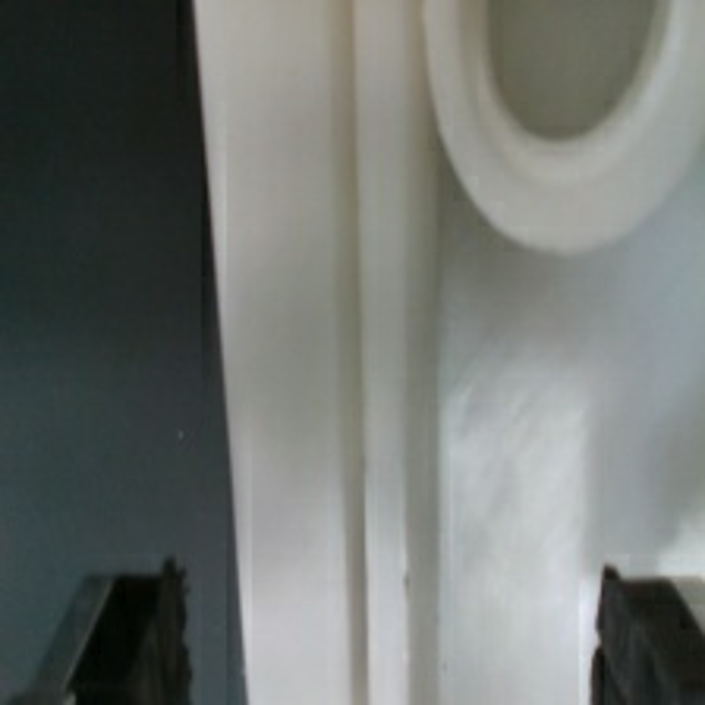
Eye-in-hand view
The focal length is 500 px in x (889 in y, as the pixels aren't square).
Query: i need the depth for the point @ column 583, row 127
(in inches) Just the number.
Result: 3.2
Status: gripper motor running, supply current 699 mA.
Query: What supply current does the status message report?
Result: 699 mA
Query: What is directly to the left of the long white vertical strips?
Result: A dark, flat area
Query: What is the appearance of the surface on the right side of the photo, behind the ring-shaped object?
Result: It is a pale, whitish-grey surface with soft reflections and shading.
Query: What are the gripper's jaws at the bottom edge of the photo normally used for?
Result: Grasping and holding objects
